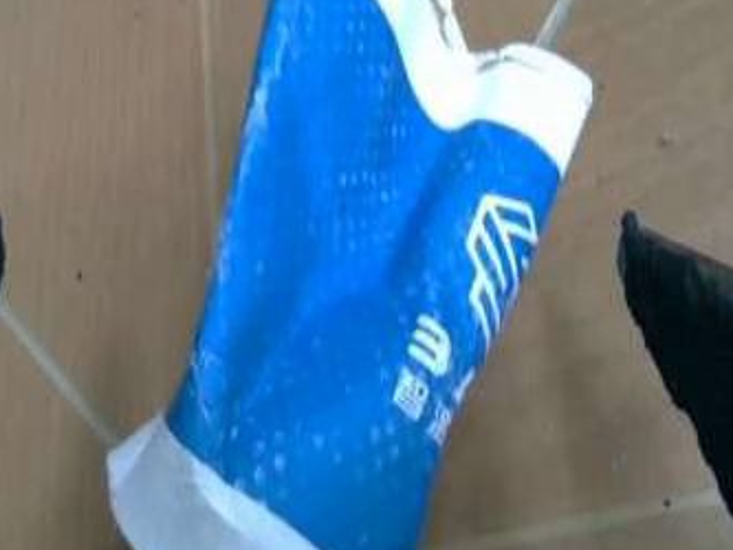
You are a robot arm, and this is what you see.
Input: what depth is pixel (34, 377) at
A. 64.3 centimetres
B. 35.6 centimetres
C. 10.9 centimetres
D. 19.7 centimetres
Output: D. 19.7 centimetres
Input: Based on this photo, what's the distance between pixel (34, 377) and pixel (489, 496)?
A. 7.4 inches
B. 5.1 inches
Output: B. 5.1 inches
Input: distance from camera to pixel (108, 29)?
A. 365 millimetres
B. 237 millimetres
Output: B. 237 millimetres
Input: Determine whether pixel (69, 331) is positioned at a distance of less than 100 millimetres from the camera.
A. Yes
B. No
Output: B. No
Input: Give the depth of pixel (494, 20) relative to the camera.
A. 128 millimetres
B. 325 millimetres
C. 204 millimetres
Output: C. 204 millimetres
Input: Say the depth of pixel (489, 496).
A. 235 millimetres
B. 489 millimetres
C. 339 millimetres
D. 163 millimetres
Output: D. 163 millimetres
